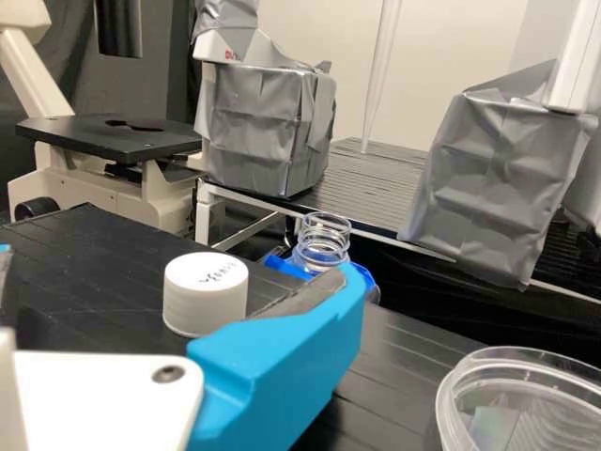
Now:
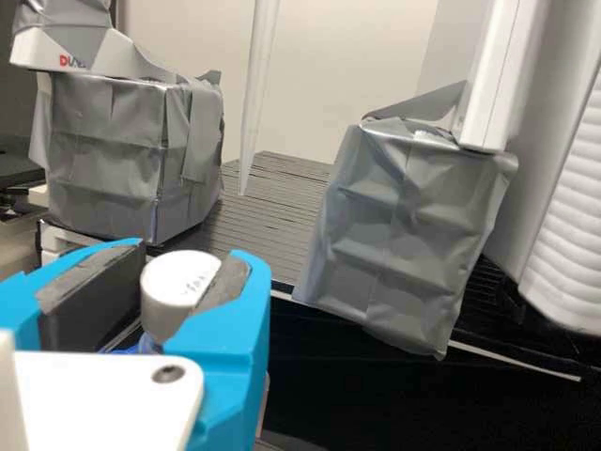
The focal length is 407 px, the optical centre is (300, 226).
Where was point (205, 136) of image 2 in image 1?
[323, 114]
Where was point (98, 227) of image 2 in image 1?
[243, 183]
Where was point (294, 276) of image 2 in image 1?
[394, 225]
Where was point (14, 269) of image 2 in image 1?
[174, 217]
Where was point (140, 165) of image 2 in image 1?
[279, 134]
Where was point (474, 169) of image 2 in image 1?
[560, 127]
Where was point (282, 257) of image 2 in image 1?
[382, 213]
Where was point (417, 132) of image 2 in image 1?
[512, 98]
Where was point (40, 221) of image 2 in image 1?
[198, 179]
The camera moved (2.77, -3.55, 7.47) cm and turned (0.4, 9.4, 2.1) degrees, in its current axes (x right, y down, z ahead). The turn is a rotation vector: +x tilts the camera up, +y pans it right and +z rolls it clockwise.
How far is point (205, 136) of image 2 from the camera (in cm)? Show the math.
In image 1: (323, 114)
Lens distortion: small
With the camera's turn undone = (323, 114) rotated by (-0.4, -9.4, -2.1) degrees = (252, 117)
Parallax in x = 252 - 205 = 47 px
Pixels from centre = 252 - 300 = -48 px
Depth = (focal length * move right - pixels from centre * move ahead) / parallax = (407 * 2.77 - (-48) * 7.47) / 47 = (1127.39 - (-358.56)) / 47 = 1485.95 / 47 = 31.6 cm
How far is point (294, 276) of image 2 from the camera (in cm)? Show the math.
In image 1: (394, 225)
Lens distortion: small
With the camera's turn undone = (394, 225) rotated by (-0.4, -9.4, -2.1) degrees = (326, 226)
Parallax in y = 226 - 276 = -50 px
Pixels from centre = 226 - 226 = 0 px
Depth = (focal length * move down - pixels from centre * move ahead) / parallax = (407 * (-3.55) - 0 * 7.47) / (-50) = (-1444.85 - 0) / (-50) = -1444.85 / (-50) = 28.9 cm
